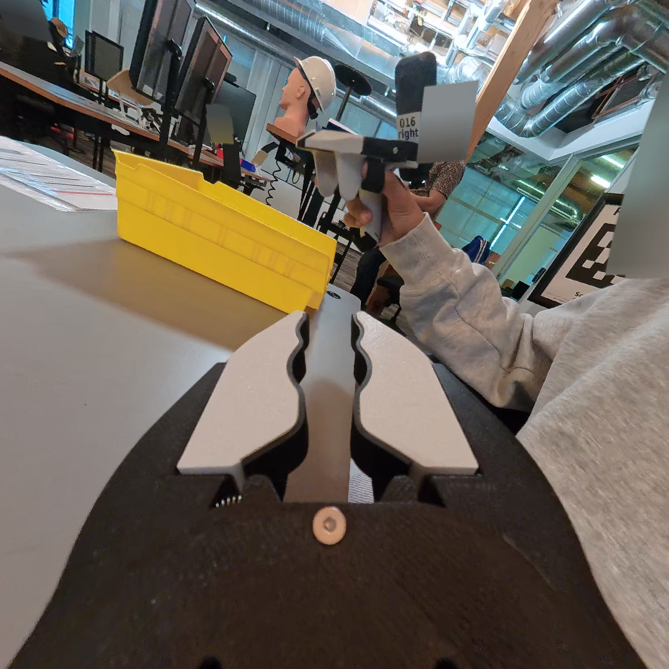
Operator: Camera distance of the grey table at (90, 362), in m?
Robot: About 0.20 meters
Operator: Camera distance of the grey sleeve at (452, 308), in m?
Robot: About 0.39 meters
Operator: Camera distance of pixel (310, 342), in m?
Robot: About 0.37 meters
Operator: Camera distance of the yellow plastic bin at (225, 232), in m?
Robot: About 0.35 meters
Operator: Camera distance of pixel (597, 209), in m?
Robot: About 0.73 meters
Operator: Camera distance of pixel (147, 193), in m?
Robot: About 0.34 meters
